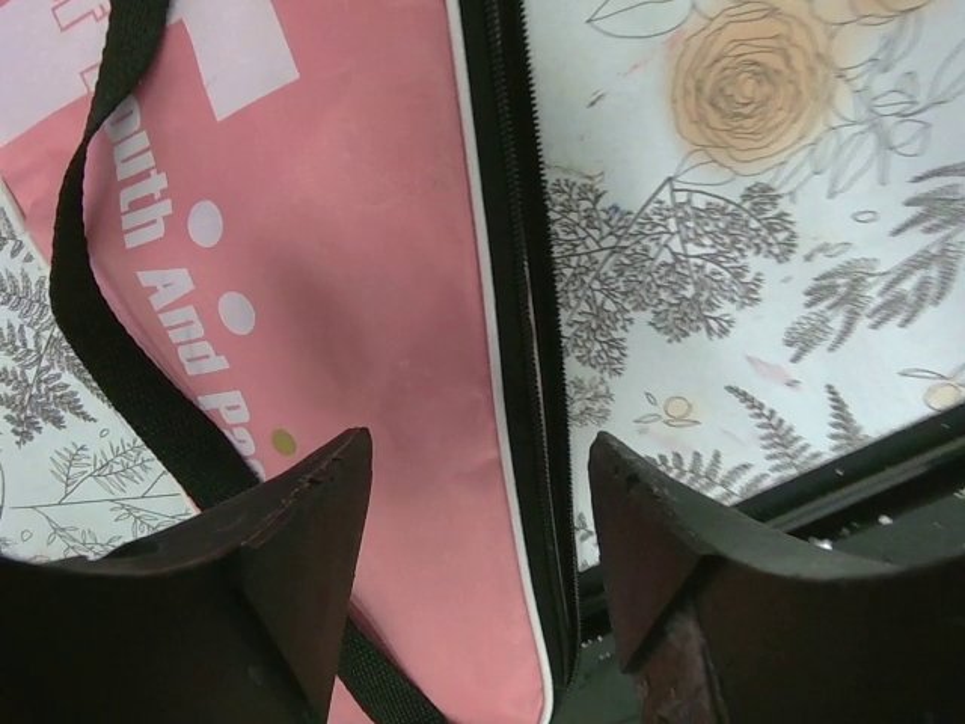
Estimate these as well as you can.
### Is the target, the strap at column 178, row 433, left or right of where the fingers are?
left

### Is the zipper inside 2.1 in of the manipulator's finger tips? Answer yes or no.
no

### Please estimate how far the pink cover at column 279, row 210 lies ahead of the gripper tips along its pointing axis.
1.7 in

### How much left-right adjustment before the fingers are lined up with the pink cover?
left 2.0 in

